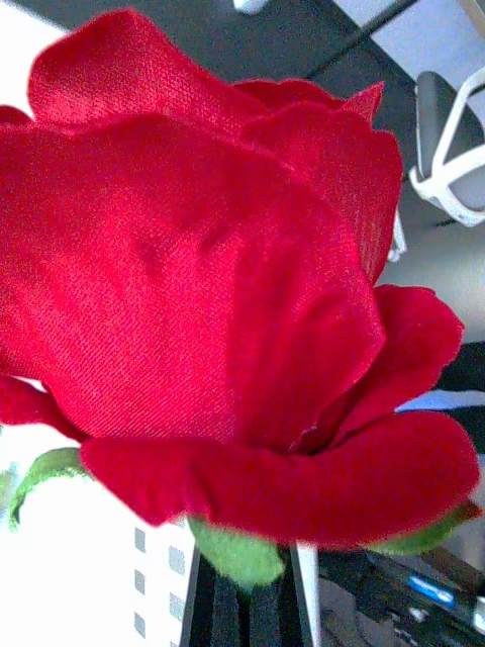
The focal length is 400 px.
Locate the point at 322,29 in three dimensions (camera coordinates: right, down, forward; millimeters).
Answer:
(386, -1334, 1773)

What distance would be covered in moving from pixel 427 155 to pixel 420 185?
10.1cm

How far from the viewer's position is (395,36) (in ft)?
6.521

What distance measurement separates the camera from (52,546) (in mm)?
233

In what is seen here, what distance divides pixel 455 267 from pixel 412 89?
1111mm

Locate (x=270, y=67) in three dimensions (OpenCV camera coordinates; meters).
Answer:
(0.127, -0.999, 1.524)

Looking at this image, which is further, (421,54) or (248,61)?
(421,54)

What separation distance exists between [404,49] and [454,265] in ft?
4.228

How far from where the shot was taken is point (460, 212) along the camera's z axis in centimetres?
150.2

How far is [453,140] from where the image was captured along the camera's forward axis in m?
1.337

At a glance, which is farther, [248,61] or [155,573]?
[248,61]

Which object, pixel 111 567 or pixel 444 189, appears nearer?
pixel 111 567

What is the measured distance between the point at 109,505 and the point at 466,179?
1.558m

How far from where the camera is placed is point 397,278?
2.086m

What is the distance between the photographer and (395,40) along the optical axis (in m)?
2.008

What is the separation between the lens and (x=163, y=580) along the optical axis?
22.8 centimetres

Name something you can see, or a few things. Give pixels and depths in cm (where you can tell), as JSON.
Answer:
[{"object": "white perforated box wall", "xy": [92, 566], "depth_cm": 24.6}, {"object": "red flower", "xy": [203, 283]}]

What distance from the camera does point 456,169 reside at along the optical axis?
51.27 inches
